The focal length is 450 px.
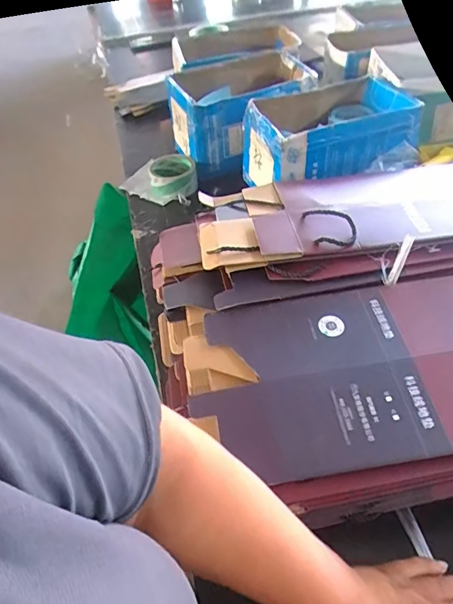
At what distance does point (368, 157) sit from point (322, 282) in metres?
0.37

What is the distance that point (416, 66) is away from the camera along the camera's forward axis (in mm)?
871

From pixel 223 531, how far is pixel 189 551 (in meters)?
0.03

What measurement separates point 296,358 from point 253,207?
0.24 metres

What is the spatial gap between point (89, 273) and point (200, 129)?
1.255 feet

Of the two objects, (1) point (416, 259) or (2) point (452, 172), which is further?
(2) point (452, 172)

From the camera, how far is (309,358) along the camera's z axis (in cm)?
45.8

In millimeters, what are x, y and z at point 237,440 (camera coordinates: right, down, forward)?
(10, 129, 421)

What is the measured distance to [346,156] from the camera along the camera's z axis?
29.38 inches

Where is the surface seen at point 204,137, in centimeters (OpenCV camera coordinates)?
(-3.8, -29.2, 80.0)

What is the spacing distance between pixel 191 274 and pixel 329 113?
0.46 meters

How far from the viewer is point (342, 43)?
1.00 meters

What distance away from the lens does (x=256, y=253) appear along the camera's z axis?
53.1 centimetres

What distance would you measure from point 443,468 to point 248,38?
3.379 feet

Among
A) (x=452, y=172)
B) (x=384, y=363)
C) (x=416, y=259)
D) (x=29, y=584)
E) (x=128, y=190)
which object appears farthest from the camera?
(x=128, y=190)

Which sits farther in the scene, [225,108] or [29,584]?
[225,108]

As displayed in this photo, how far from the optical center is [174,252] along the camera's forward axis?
25.05 inches

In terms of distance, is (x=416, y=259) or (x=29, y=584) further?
(x=416, y=259)

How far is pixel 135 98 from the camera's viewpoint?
1.09 meters

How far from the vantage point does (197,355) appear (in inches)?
18.68

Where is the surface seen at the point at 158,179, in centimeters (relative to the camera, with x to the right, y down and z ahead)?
(-12.3, -22.4, 82.2)

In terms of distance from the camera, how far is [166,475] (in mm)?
294

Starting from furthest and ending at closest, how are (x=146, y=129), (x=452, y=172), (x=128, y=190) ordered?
(x=146, y=129), (x=128, y=190), (x=452, y=172)
